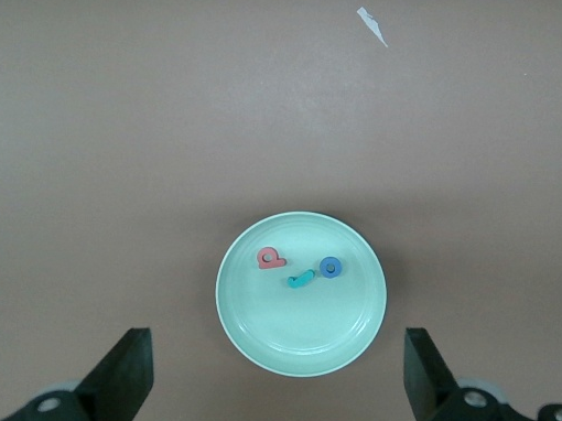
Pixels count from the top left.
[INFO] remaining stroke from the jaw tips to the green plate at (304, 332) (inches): 13.5
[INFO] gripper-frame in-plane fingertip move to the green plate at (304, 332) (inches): right 0.3, down 6.3
